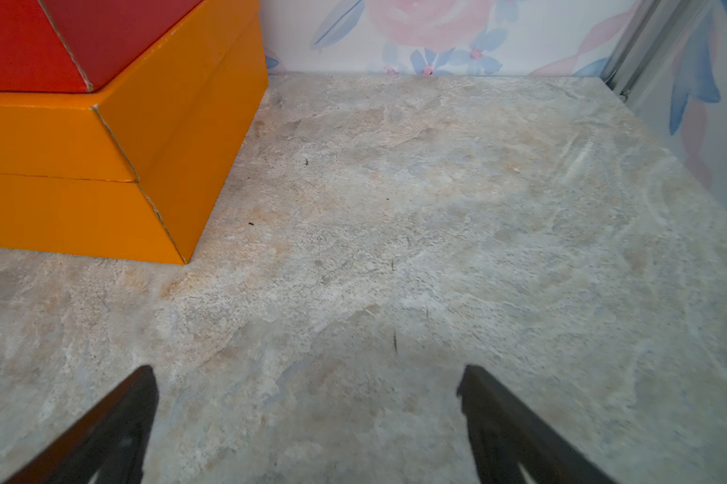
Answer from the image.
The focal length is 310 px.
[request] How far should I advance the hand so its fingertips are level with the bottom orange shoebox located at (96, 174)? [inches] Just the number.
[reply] 3.3
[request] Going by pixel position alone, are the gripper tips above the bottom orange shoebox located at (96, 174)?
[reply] no
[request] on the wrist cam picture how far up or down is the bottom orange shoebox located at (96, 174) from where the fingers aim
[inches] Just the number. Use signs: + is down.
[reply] -1.2
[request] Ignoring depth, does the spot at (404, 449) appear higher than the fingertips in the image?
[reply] no
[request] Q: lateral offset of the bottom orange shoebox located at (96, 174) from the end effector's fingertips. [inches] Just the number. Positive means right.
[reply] -4.4
